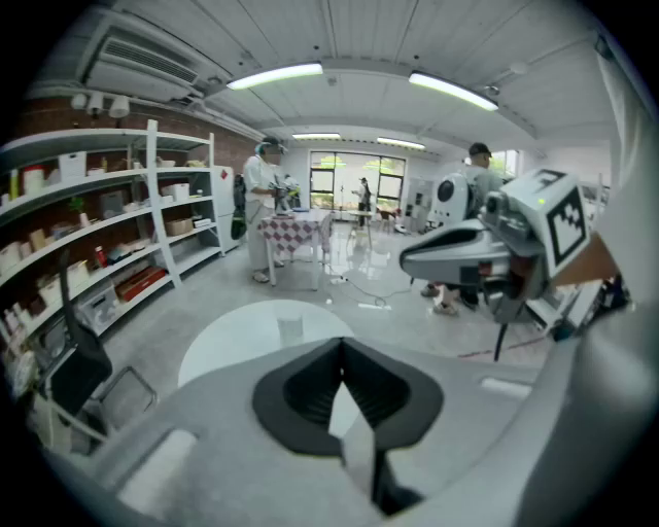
Measure the point at (469, 332) to the point at (357, 140), straight line. [cm] Answer in JSON.
=> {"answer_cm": 554}
Find any table. Give the pixel, then the depth in cm. Answer in JSON.
=> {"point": [232, 345], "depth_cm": 37}
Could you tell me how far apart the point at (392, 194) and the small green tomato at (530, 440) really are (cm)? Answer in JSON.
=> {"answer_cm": null}
